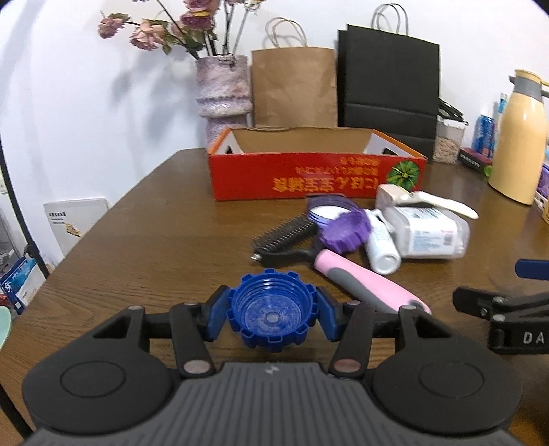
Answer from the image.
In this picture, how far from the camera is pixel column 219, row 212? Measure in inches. The camera is 13.2 inches from pixel column 219, row 212.
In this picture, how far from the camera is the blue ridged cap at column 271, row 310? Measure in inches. The camera is 5.6 inches from the blue ridged cap at column 271, row 310.
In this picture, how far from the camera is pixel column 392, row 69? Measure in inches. The camera is 18.2 inches from pixel column 392, row 69.
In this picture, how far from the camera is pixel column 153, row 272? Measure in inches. The camera is 9.2 inches from pixel column 153, row 272.
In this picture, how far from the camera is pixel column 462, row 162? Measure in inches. The camera is 23.0 inches from pixel column 462, row 162.
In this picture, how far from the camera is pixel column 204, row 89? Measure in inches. The camera is 19.6 inches from pixel column 204, row 89.
